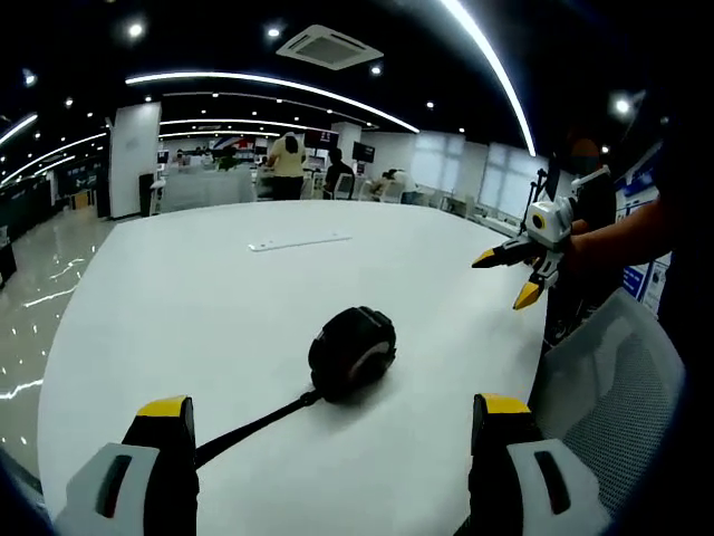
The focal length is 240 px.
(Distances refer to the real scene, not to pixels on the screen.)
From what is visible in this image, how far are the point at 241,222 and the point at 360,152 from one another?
5346 mm

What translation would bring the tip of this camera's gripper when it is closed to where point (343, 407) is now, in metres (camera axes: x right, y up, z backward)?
(-0.005, -0.061, -0.092)

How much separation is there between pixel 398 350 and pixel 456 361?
0.082 metres

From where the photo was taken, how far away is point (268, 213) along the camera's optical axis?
32.28 inches

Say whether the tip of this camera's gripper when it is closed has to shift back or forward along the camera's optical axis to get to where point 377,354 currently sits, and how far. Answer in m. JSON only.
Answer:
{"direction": "forward", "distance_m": 0.093}

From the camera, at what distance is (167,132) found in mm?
4214

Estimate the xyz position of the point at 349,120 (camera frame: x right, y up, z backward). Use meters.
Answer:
(0.142, 4.806, -5.796)

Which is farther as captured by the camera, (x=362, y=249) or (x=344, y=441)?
(x=362, y=249)

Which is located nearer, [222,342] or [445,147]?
[222,342]

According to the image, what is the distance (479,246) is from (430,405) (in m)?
0.827

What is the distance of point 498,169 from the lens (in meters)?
4.414

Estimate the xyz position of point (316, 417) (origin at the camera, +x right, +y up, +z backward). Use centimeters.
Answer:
(-2.7, -12.4, -19.4)

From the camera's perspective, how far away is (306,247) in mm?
556

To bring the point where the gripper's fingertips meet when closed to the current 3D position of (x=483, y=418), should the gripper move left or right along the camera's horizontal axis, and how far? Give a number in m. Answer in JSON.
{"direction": "right", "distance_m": 0.057}

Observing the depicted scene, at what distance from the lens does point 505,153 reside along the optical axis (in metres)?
4.149

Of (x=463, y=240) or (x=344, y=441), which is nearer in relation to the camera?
(x=344, y=441)

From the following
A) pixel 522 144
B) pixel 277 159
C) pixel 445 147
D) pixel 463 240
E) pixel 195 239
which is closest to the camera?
pixel 195 239

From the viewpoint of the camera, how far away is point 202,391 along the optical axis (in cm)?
19.0

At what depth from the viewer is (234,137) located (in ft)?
17.113

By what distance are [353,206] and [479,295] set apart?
2.766ft

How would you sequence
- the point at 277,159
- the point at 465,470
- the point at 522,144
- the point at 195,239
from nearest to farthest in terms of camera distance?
the point at 465,470 → the point at 195,239 → the point at 277,159 → the point at 522,144

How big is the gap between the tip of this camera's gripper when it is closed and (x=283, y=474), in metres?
0.109

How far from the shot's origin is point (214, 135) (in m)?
5.024

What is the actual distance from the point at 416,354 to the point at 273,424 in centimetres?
19.1

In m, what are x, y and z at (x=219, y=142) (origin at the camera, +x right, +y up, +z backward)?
(-3.545, 3.966, -5.131)

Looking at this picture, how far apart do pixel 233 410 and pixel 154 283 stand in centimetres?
31.3

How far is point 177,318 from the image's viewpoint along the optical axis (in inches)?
10.73
